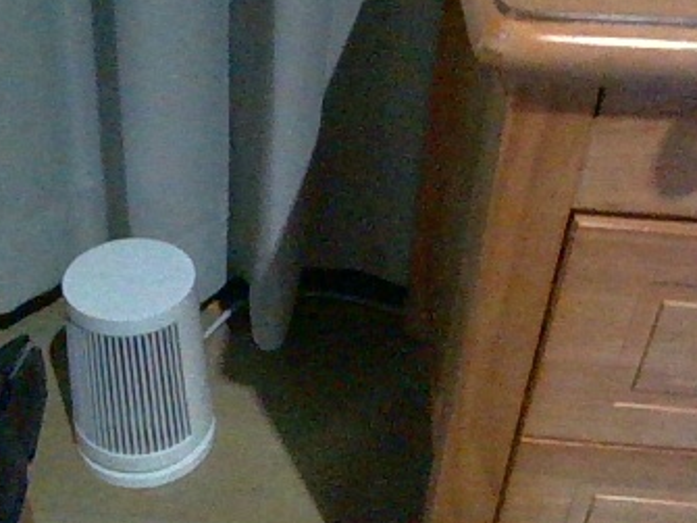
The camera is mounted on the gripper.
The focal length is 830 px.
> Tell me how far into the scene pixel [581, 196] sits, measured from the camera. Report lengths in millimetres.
379 mm.
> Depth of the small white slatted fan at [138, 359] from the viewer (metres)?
0.697 m.
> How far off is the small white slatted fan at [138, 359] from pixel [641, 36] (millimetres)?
503 mm.
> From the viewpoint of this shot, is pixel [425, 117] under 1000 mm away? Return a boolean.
True
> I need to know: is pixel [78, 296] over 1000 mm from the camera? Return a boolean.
False
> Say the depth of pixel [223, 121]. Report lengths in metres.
0.764 m.
